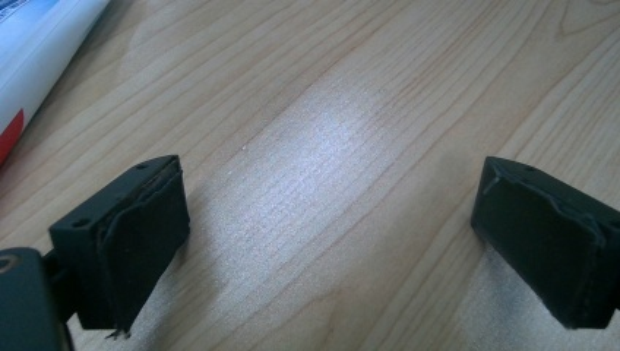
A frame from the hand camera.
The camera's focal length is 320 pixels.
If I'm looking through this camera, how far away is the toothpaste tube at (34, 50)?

About 0.105 m.

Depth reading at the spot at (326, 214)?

0.100 m or so.

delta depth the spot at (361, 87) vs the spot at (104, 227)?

0.062 m behind.

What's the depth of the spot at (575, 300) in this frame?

0.061 m or so.

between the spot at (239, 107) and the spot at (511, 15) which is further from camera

The spot at (511, 15), I'd say.

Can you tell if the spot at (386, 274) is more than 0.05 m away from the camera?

Yes

